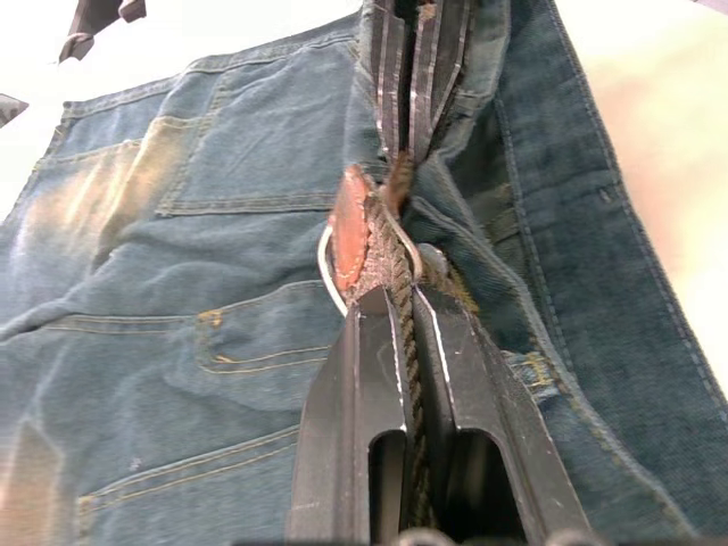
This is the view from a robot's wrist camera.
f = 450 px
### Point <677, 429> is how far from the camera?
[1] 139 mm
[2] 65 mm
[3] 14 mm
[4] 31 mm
1

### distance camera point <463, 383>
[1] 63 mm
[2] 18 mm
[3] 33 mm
1

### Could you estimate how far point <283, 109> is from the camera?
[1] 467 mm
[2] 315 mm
2

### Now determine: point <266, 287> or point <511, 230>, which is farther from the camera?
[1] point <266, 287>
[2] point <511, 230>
1

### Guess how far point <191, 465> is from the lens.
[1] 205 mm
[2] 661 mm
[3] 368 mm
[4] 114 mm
1

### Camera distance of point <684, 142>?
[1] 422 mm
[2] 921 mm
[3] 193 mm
3

